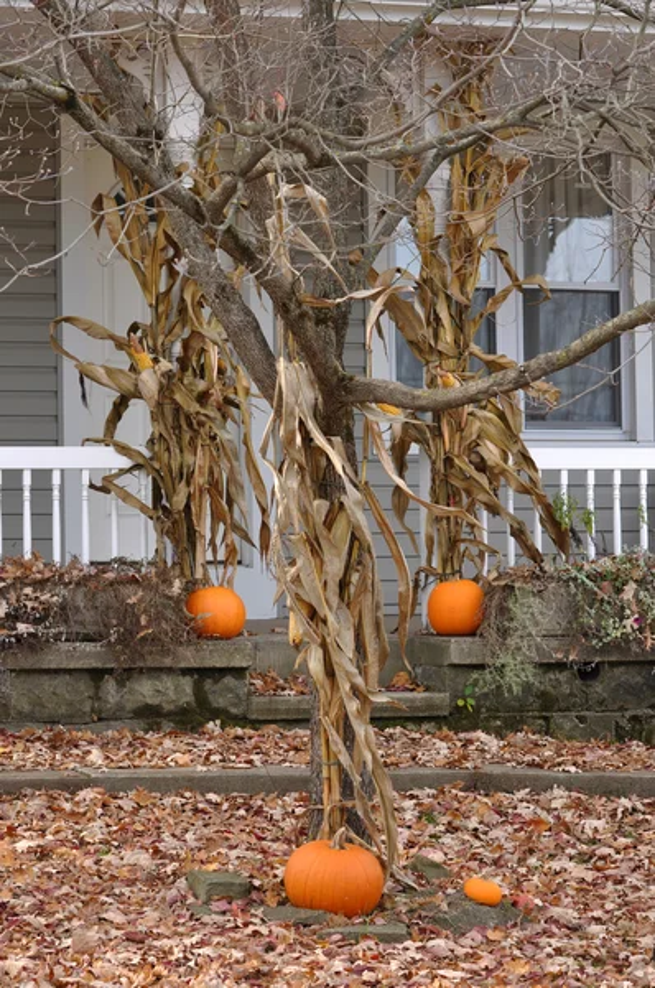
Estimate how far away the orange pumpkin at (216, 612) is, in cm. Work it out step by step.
Edge pixels: (186, 611), (246, 611)
Physical size: about 30.7 cm
Apparent size = 246 - 186 = 60 px
Focal length: about 2670 px
Distance from the camera = focal length * physical size / apparent size = 2670 * 30.7 / 60 = 1366.2 cm
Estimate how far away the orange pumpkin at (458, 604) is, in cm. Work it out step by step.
Edge pixels: (455, 579), (455, 636)
Physical size: about 30.2 cm
Apparent size = 636 - 579 = 57 px
Distance from the camera = focal length * physical size / apparent size = 2670 * 30.2 / 57 = 1414.6 cm
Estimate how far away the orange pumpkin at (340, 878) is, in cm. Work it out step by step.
Edge pixels: (283, 878), (384, 878)
Physical size: about 33.5 cm
Apparent size = 384 - 283 = 101 px
Distance from the camera = focal length * physical size / apparent size = 2670 * 33.5 / 101 = 885.6 cm
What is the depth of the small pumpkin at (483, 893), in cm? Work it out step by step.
Edge pixels: (463, 887), (502, 896)
Physical size: about 13.7 cm
Apparent size = sqrt((502 - 463)^2 + (896 - 887)^2) = 40 px
Distance from the camera = focal length * physical size / apparent size = 2670 * 13.7 / 40 = 914.5 cm
